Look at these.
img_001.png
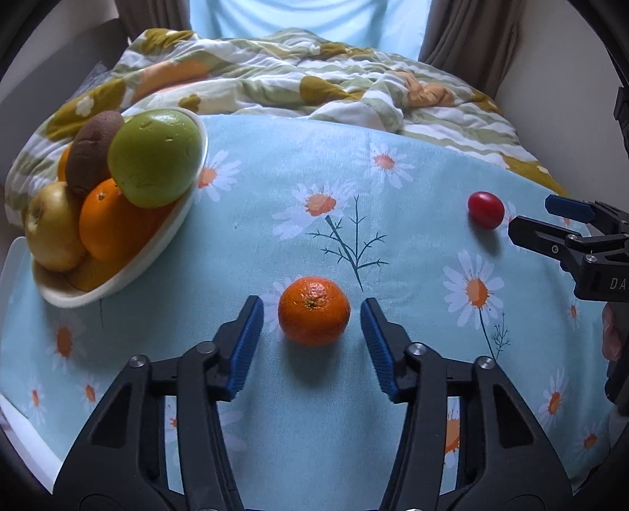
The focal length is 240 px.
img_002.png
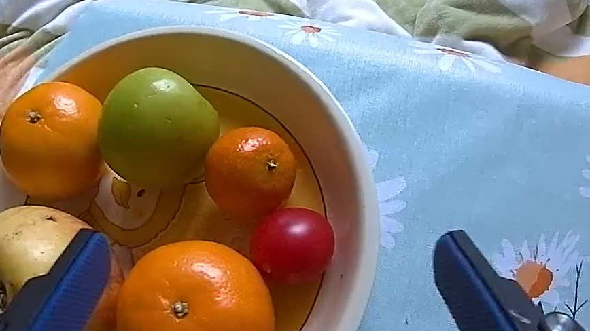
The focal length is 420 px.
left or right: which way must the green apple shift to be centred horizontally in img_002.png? right
